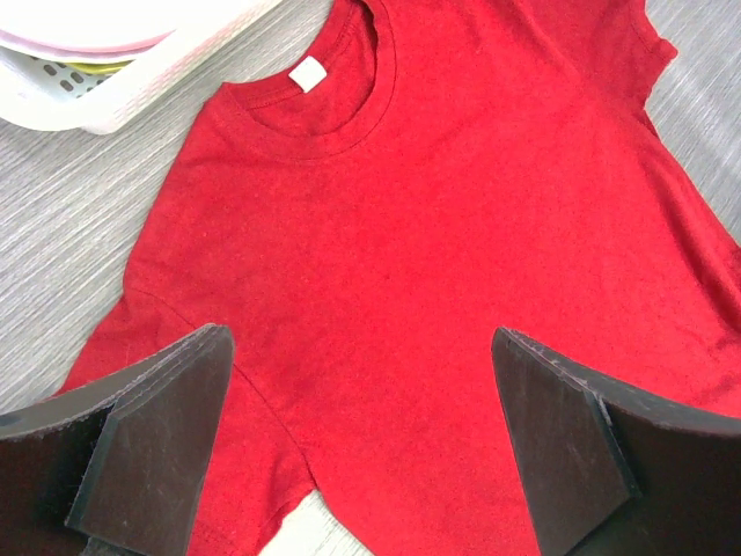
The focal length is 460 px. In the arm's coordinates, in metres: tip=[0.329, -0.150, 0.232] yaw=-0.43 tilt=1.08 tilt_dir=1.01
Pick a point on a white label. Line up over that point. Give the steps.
White label: at (309, 72)
Going straight down, the gripper lands at: (301, 353)
Offset right in the image ≈ 0.000 m
Offset up in the image ≈ 0.233 m
Image right, in the arm's axes = (cos(yaw), sin(yaw)) = (cos(-0.43), sin(-0.43)) = (0.909, -0.417)
Image up, in the arm's axes = (-sin(yaw), cos(yaw)) = (0.417, 0.909)
Move = offset right × image right + offset up × image up = 0.000 × (0.909, -0.417) + 0.233 × (0.417, 0.909) = (0.097, 0.212) m
New position = tip + move = (0.329, -0.150) + (0.097, 0.212) = (0.426, 0.062) m
Length of the move = √(0.097² + 0.212²) = 0.233 m
Lined up before the move (within 0.02 m)? 0.233 ≥ 0.02, so no
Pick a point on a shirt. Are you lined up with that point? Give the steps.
Shirt: at (475, 178)
Going straight down, the gripper lands at: (301, 353)
Offset right in the image ≈ 0.154 m
Offset up in the image ≈ 0.158 m
Image right, in the arm's axes = (cos(yaw), sin(yaw)) = (cos(-0.43), sin(-0.43)) = (0.909, -0.417)
Image up, in the arm's axes = (-sin(yaw), cos(yaw)) = (0.417, 0.909)
Move = offset right × image right + offset up × image up = 0.154 × (0.909, -0.417) + 0.158 × (0.417, 0.909) = (0.206, 0.079) m
New position = tip + move = (0.329, -0.150) + (0.206, 0.079) = (0.535, -0.071) m
Length of the move = √(0.206² + 0.079²) = 0.221 m
Lined up (within 0.02 m)? 0.221 ≥ 0.02, so no
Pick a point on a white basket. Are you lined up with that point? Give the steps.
White basket: at (109, 99)
Going straight down, the gripper lands at: (301, 353)
Offset right in the image ≈ -0.118 m
Offset up in the image ≈ 0.134 m
Image right, in the arm's axes = (cos(yaw), sin(yaw)) = (cos(-0.43), sin(-0.43)) = (0.909, -0.417)
Image up, in the arm's axes = (-sin(yaw), cos(yaw)) = (0.417, 0.909)
Move = offset right × image right + offset up × image up = -0.118 × (0.909, -0.417) + 0.134 × (0.417, 0.909) = (-0.051, 0.171) m
New position = tip + move = (0.329, -0.150) + (-0.051, 0.171) = (0.278, 0.021) m
Length of the move = √((-0.051)² + 0.171²) = 0.178 m
Lined up (within 0.02 m)? 0.178 ≥ 0.02, so no
